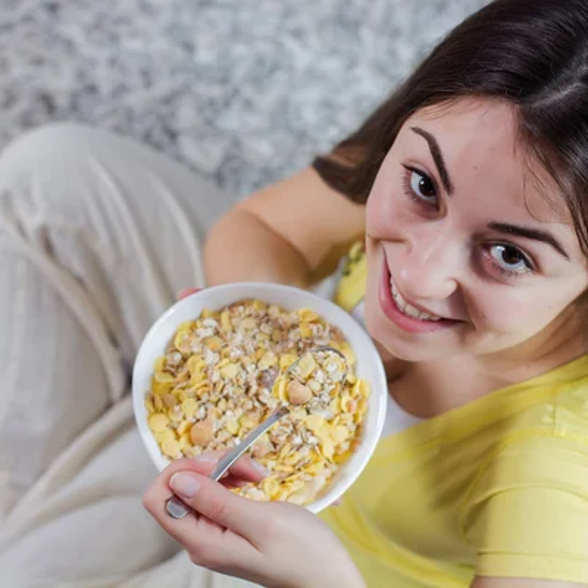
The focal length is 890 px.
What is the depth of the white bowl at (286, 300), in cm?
67.3
